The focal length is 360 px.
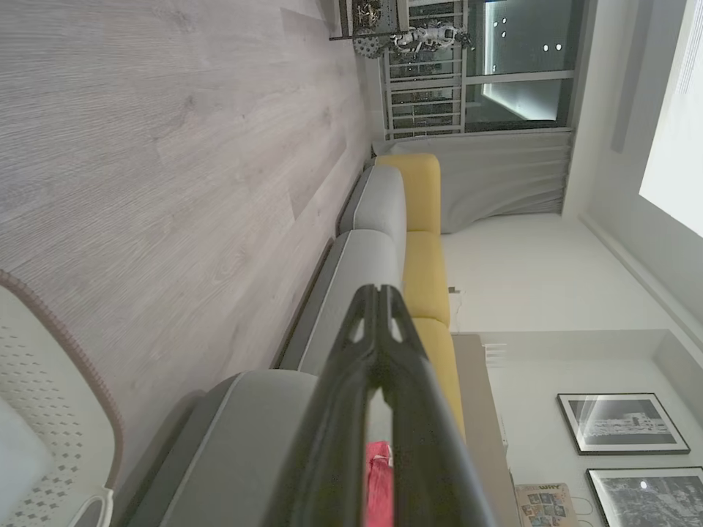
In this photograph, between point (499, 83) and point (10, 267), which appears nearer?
point (10, 267)

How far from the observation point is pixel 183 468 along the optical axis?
604mm

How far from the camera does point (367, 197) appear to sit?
2.30 meters

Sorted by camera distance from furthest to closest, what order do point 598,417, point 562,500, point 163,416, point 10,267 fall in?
point 598,417 > point 562,500 > point 163,416 > point 10,267

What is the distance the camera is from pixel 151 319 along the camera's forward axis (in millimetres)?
697

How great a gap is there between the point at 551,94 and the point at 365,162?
2.35m

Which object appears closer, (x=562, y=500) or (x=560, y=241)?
(x=562, y=500)

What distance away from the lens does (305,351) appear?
1172 mm

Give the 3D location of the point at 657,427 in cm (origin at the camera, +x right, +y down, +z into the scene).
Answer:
(188.9, 102.8, 201.2)

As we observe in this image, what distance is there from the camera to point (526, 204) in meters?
3.86

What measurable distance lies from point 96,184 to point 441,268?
2.39 m

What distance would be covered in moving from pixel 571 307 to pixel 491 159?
6.015 ft

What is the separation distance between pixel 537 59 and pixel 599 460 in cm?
376.7

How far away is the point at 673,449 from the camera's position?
1.89 metres

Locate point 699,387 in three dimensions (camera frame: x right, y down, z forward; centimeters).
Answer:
(220.2, 79.9, 201.7)

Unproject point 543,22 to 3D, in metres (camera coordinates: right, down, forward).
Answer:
(1.975, -2.508, 3.385)

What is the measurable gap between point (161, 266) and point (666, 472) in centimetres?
265.1

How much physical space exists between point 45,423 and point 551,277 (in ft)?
10.80

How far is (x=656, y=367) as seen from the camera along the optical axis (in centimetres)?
237.3

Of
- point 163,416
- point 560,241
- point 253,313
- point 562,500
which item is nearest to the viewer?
point 163,416

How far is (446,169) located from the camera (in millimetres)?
3742

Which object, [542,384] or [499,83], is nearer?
[542,384]

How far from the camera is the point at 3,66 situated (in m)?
0.44
